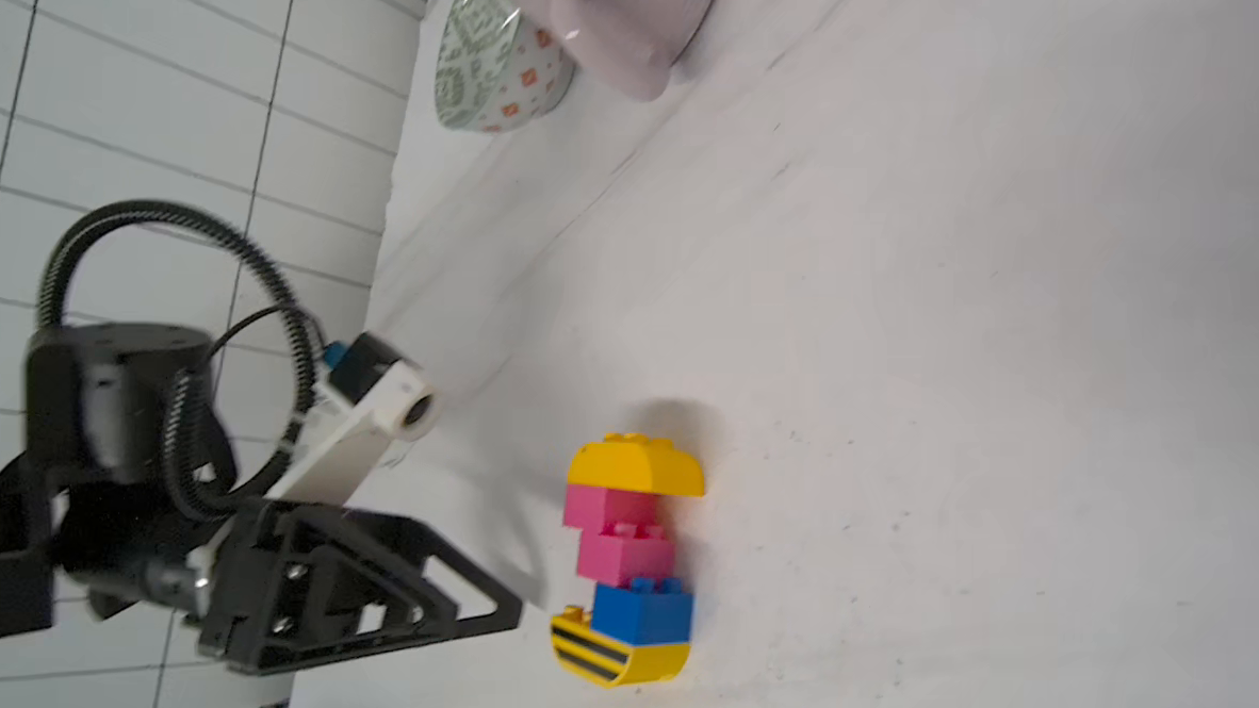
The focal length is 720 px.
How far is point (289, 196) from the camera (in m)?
0.70
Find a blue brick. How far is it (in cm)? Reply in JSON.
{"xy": [648, 614], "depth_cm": 29.5}
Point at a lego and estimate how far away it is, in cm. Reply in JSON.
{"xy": [634, 463], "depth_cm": 30.9}
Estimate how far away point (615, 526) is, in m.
0.31
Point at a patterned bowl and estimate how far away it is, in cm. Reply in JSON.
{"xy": [506, 68], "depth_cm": 40.5}
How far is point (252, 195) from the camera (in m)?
0.68
